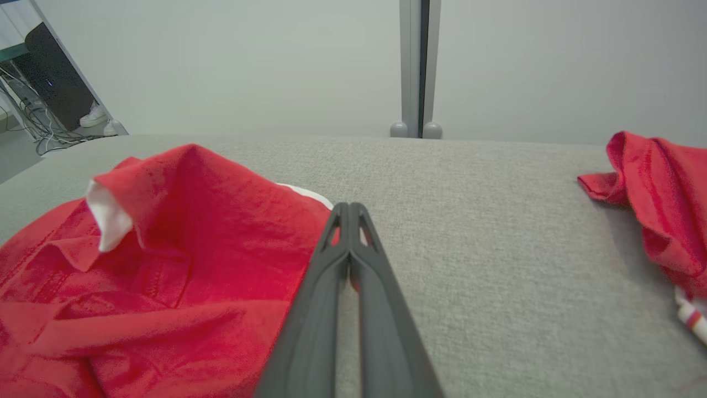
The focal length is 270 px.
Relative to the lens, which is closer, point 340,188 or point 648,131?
point 340,188

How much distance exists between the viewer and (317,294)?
0.07m

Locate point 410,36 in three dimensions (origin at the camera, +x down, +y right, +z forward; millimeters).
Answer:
(-285, 105, 478)

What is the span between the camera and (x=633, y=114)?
0.44 metres

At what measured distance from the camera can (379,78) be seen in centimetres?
54.1

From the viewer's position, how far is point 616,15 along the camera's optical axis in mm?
370

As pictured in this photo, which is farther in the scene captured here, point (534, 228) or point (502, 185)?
point (502, 185)

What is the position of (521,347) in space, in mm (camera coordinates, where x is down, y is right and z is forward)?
(74, 82, 128)

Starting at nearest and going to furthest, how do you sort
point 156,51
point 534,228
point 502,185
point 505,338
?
point 505,338, point 534,228, point 502,185, point 156,51

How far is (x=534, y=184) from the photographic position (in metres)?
0.22

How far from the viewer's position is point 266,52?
1.891 ft

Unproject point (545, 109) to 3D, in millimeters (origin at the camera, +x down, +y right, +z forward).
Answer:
(-159, 357, 486)

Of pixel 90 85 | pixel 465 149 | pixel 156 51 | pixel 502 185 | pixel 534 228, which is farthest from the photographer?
pixel 90 85

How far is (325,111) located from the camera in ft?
2.06

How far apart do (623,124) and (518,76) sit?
0.21m

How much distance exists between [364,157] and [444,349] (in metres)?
0.20

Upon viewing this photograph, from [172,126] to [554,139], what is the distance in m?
1.02

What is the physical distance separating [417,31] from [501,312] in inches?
19.12

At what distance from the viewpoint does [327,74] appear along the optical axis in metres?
0.57

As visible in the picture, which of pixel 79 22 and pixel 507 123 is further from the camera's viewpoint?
pixel 79 22

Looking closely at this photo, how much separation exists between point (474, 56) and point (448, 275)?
45.2 cm

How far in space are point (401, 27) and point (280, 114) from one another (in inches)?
13.66

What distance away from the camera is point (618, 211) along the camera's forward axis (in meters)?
0.19
